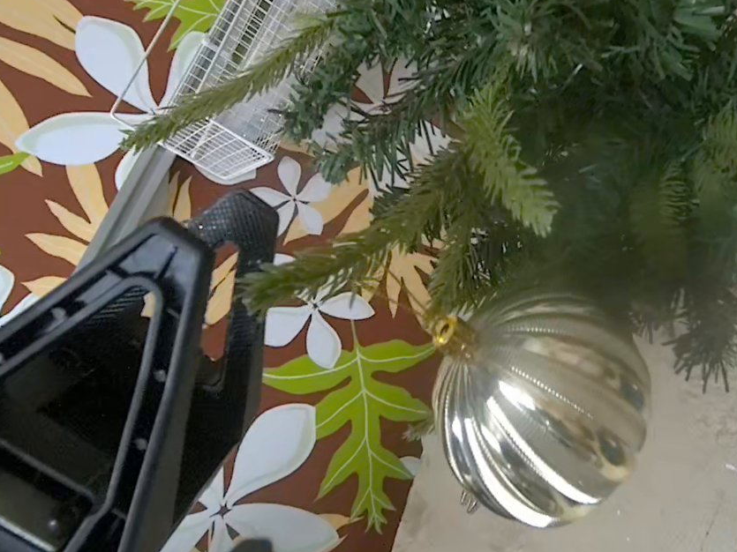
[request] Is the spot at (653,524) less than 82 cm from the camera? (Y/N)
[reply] Y.
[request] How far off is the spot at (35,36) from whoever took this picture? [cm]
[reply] 71.1 cm.
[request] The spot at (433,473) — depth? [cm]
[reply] 71.6 cm.
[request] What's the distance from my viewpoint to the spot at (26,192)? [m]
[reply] 0.697 m.
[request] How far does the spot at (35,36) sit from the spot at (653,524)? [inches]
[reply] 29.1 in.
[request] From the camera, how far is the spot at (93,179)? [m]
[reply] 0.717 m.
